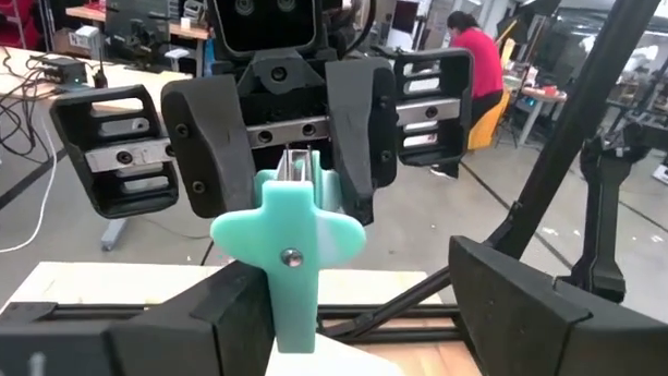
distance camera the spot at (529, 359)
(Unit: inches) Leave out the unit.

2.7

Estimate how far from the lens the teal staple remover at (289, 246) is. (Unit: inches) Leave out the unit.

3.1

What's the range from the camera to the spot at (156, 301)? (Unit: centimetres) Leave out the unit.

59.7

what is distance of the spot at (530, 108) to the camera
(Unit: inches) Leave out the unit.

188.4

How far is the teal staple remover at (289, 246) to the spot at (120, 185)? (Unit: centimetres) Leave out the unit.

12.5

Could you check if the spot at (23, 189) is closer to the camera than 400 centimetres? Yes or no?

yes

